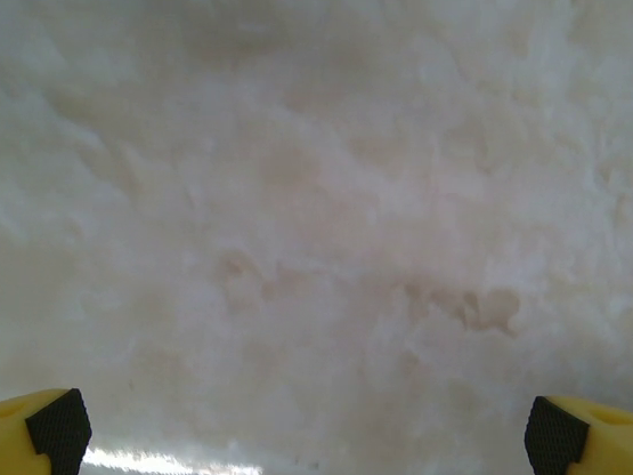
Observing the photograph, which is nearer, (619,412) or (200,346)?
(619,412)

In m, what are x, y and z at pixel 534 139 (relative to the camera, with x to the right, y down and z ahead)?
(0.121, -0.054, 0.254)

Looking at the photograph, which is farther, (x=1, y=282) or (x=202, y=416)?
(x=202, y=416)

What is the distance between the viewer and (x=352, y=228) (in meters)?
0.22

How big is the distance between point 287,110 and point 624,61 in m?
0.21

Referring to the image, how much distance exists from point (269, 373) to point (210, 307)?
0.143 feet

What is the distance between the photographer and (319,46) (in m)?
0.21

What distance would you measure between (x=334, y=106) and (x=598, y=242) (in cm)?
18.5

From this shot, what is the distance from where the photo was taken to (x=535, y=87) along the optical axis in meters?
0.25

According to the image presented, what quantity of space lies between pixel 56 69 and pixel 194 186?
7.0 cm

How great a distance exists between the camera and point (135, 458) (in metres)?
0.20

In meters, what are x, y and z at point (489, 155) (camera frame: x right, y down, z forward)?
(0.093, -0.044, 0.246)

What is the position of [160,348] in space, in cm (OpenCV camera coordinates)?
(-7.0, 5.0, 19.6)

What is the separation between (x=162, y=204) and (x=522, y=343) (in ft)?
0.70

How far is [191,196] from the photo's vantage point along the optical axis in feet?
0.65

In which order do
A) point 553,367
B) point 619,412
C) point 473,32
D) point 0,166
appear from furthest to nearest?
1. point 553,367
2. point 473,32
3. point 0,166
4. point 619,412

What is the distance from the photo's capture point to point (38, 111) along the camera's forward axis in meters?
0.18

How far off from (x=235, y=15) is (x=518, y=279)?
0.20 m

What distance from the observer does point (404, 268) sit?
9.17 inches

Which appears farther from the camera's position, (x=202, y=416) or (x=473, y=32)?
(x=473, y=32)

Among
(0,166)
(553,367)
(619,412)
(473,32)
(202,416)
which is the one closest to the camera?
(619,412)

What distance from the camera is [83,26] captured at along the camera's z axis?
0.18 meters

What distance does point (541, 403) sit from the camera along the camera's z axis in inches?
3.36
